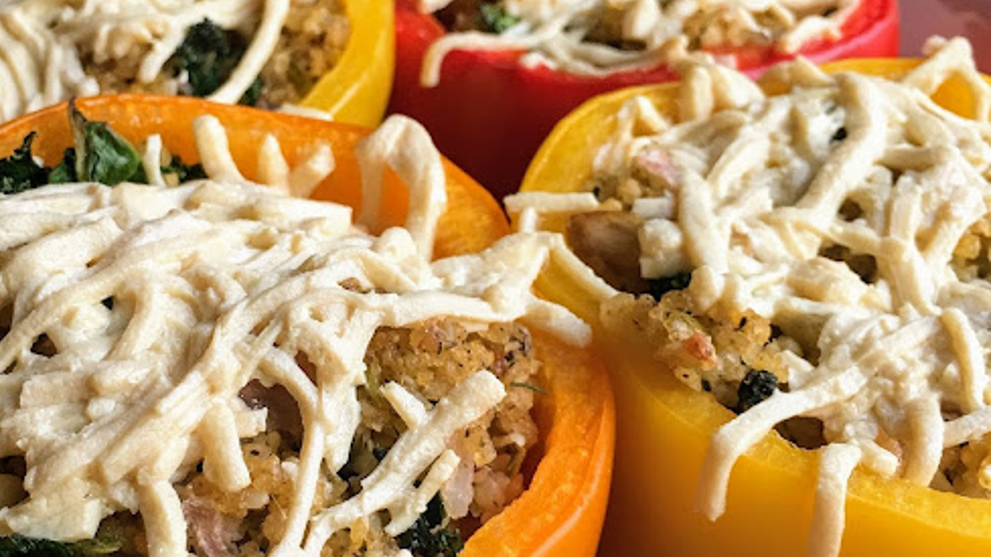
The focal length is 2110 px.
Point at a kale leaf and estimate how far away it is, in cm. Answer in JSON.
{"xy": [73, 163], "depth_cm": 25.0}
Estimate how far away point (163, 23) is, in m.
0.283
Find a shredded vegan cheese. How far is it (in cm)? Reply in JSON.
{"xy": [181, 377], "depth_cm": 21.4}
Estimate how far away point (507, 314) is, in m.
0.227
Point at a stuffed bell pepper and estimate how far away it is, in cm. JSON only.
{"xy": [163, 460], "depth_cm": 20.7}
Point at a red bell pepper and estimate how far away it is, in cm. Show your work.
Pixel: (544, 94)
Opposite edges: (390, 110), (892, 1)
Size in pixels = √((892 - 390)² + (110 - 1)²) = 514 px
Physical size ≈ 7.4 cm
Distance = focal length × physical size / size in pixels = 2110 × 7.4 / 514 = 30.4 cm
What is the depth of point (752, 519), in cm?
22.4
